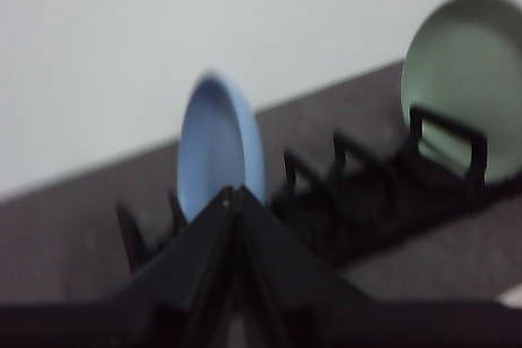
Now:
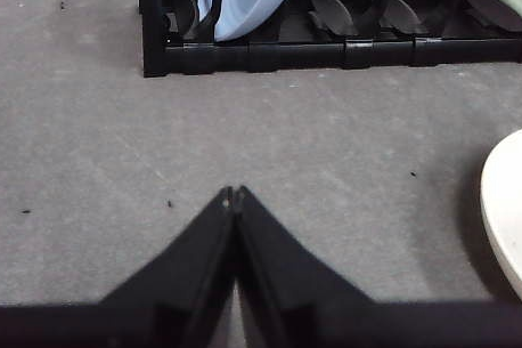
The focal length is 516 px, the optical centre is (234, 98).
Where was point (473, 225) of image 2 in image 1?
out of view
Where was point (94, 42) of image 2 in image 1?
hidden
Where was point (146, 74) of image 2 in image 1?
out of view
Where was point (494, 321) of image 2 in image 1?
on the gripper
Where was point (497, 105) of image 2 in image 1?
[465, 274]
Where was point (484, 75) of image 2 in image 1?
[446, 242]
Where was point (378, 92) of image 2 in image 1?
hidden
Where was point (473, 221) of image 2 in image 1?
out of view
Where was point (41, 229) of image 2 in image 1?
out of view
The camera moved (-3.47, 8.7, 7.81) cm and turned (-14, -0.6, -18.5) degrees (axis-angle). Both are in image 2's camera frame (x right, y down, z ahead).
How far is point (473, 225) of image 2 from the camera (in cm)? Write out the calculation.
Match in image 1: out of view, so can't triangulate
Depth ≈ 28.1 cm
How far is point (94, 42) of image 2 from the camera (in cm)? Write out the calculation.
Match in image 1: hidden, so can't triangulate
Depth ≈ 40.6 cm
